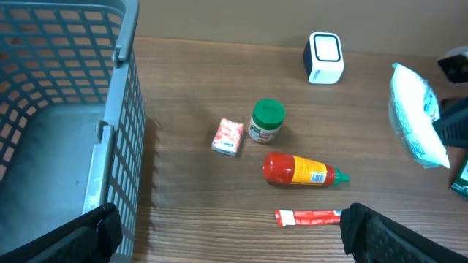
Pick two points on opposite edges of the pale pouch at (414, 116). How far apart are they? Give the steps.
Physical size ≈ 5.8 cm
Endpoints: (390, 121), (438, 112)
Apparent size = √((438 - 390)² + (121 - 112)²) = 49 px
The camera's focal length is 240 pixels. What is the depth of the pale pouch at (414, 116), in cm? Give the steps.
Distance from the camera = focal length · physical size / apparent size = 240 · 5.8 / 49 = 28.4 cm
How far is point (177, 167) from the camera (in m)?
0.496
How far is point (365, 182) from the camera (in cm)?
52.0
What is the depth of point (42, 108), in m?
0.511
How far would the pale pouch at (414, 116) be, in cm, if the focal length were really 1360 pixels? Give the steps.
Distance from the camera = focal length · physical size / apparent size = 1360 · 5.8 / 49 = 161.0 cm
